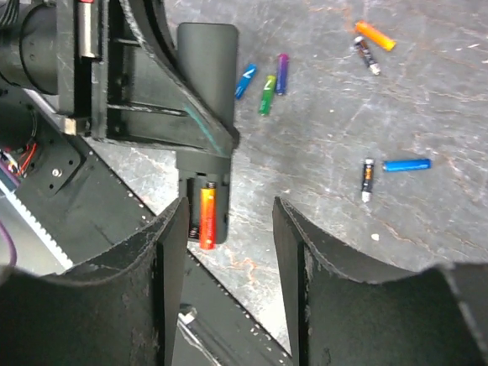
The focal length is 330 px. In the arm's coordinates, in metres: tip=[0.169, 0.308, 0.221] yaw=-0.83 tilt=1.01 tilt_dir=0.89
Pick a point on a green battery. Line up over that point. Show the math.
Green battery: at (268, 91)
Going straight down, the gripper lands at: (276, 201)
Error right in the picture ≈ -0.004 m
Error up in the picture ≈ 0.119 m
Picture right, in the arm's axes = (cos(yaw), sin(yaw)) = (cos(-0.83), sin(-0.83)) = (0.675, -0.738)
Picture up, in the arm's axes = (-sin(yaw), cos(yaw)) = (0.738, 0.675)
Move = error right × picture right + error up × picture up = -0.004 × (0.675, -0.738) + 0.119 × (0.738, 0.675) = (0.085, 0.083) m
New position = tip + move = (0.169, 0.308) + (0.085, 0.083) = (0.254, 0.391) m
Distance to move = √(0.085² + 0.083²) = 0.119 m
Already lined up (within 0.02 m)? 0.119 ≥ 0.02, so no
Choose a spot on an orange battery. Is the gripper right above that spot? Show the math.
Orange battery: at (364, 28)
Going straight down, the gripper lands at: (276, 201)
Error right in the picture ≈ 0.097 m
Error up in the picture ≈ 0.176 m
Picture right, in the arm's axes = (cos(yaw), sin(yaw)) = (cos(-0.83), sin(-0.83)) = (0.675, -0.738)
Picture up, in the arm's axes = (-sin(yaw), cos(yaw)) = (0.738, 0.675)
Move = error right × picture right + error up × picture up = 0.097 × (0.675, -0.738) + 0.176 × (0.738, 0.675) = (0.195, 0.047) m
New position = tip + move = (0.169, 0.308) + (0.195, 0.047) = (0.364, 0.355) m
Distance to move = √(0.195² + 0.047²) = 0.201 m
Lined up (within 0.02 m)? 0.201 ≥ 0.02, so no
